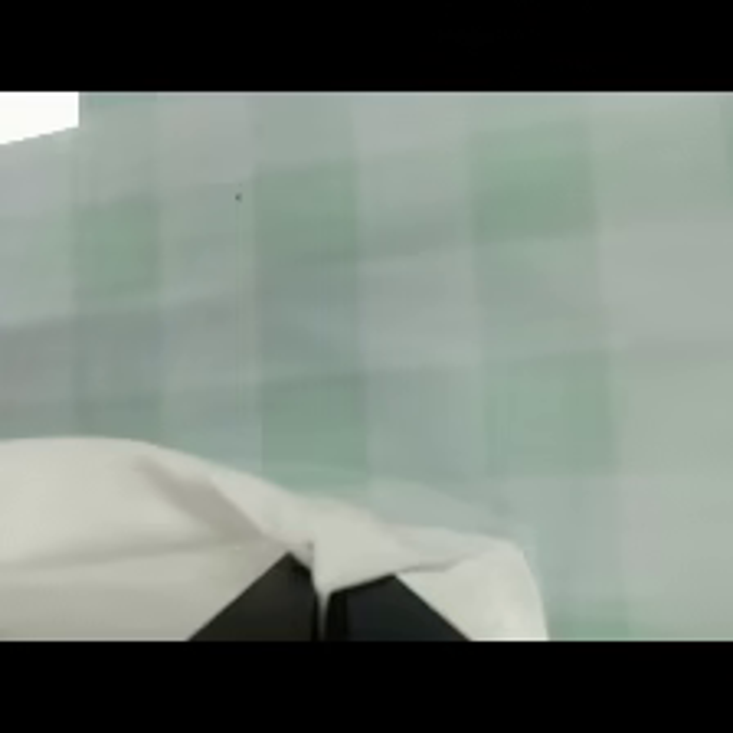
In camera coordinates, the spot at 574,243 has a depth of 24.7 centimetres.
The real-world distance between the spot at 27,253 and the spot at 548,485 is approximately 22.4 centimetres.
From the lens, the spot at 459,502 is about 24.9 centimetres away.
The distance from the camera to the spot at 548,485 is 24.1 centimetres.
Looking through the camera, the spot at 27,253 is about 31.0 centimetres away.
